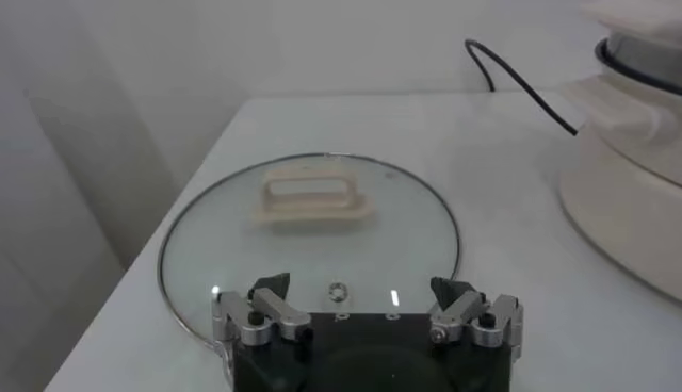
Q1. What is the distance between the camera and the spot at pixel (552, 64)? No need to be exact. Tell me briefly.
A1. From the lens, the spot at pixel (552, 64) is about 24 inches away.

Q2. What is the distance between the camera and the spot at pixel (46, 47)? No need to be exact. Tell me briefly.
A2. From the lens, the spot at pixel (46, 47) is about 22 inches away.

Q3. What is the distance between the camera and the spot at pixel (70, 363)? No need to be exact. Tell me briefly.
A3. From the lens, the spot at pixel (70, 363) is about 9 inches away.

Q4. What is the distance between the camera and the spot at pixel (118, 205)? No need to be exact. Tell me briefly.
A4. From the lens, the spot at pixel (118, 205) is about 30 inches away.

